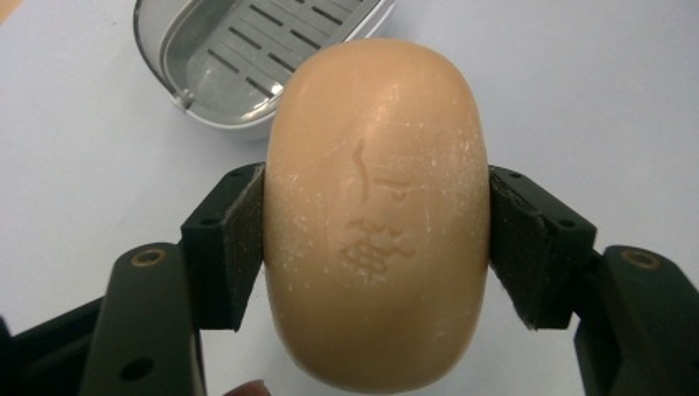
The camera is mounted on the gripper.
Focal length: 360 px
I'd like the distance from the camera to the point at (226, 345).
around 19.3 cm

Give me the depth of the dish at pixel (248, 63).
around 17.5 cm

